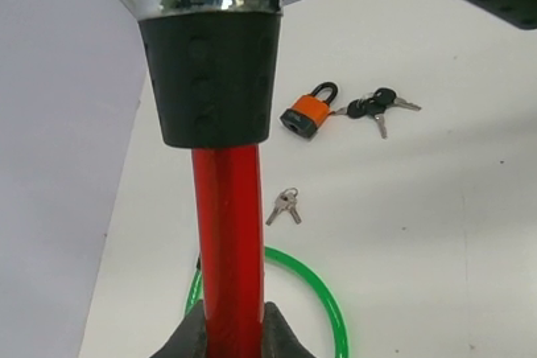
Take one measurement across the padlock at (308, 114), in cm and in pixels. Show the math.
True span ≈ 7.6 cm
Edge pixels: (292, 131), (337, 86)
Apparent span = √((337 − 292)² + (131 − 86)²) = 64 px
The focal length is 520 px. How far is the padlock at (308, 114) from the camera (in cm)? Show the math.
Depth = focal length × true span / apparent span = 520 × 7.6 / 64 = 61.8 cm
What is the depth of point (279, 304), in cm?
53.4
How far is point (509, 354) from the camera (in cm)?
41.1
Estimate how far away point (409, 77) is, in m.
0.565
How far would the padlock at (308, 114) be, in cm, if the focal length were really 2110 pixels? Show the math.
Depth = focal length × true span / apparent span = 2110 × 7.6 / 64 = 250.6 cm
